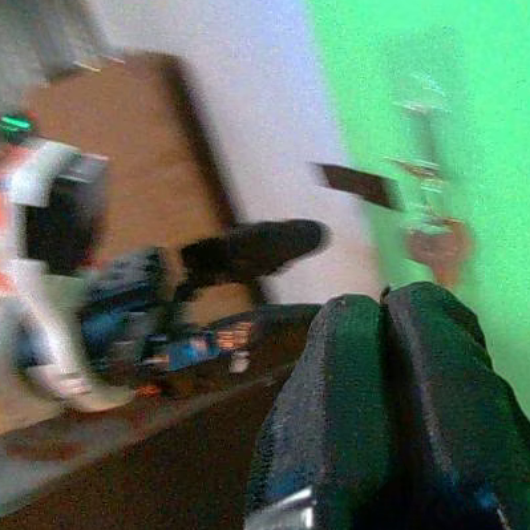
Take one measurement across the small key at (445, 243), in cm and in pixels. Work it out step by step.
Real size ≈ 2.1 cm
Edge pixels: (425, 263), (464, 225)
Size in pixels = √((464 - 425)² + (263 - 225)²) = 54 px
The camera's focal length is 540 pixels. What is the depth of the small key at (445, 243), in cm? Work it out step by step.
Depth = focal length · real size / size in pixels = 540 · 2.1 / 54 = 21.0 cm
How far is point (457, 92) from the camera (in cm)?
17.3
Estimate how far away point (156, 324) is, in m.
0.227
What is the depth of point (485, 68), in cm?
15.7
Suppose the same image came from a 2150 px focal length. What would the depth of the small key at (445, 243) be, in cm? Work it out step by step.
Depth = focal length · real size / size in pixels = 2150 · 2.1 / 54 = 83.6 cm
